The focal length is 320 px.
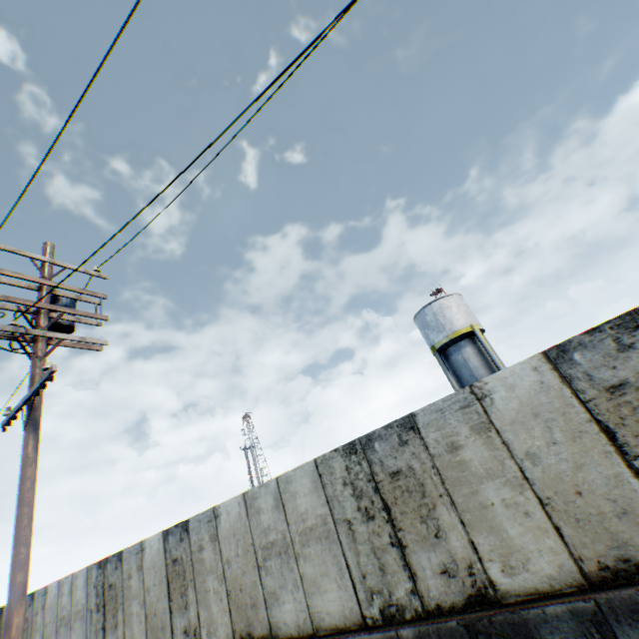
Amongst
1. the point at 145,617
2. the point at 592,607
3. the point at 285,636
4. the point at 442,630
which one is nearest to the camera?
the point at 592,607

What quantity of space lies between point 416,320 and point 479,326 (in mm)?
4494

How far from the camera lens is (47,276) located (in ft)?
22.8

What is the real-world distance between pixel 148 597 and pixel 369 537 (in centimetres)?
782

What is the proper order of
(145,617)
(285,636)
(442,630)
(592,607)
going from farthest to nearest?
(145,617), (285,636), (442,630), (592,607)

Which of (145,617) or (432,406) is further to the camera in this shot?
(145,617)

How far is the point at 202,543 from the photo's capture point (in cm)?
849

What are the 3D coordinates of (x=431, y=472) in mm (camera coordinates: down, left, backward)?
(2709, -1986, -5648)

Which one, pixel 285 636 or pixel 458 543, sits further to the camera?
pixel 285 636

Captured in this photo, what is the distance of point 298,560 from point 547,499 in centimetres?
499

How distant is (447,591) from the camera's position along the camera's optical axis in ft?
16.8

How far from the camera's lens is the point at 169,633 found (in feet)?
27.8

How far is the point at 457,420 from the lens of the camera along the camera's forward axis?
18.4 feet

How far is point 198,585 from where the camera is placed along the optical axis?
8250mm

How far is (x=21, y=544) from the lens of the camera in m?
4.58

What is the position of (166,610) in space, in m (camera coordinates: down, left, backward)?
(7.95, 4.19, -8.73)

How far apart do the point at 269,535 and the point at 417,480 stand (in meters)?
3.91

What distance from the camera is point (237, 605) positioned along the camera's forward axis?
24.3ft

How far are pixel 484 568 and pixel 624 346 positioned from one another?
3.91 metres

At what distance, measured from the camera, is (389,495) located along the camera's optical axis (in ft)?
19.6

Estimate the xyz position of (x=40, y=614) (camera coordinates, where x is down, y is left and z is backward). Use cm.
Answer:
(1180, 1116, -1278)

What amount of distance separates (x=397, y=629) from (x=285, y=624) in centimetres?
262

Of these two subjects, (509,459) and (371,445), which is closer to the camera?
(509,459)
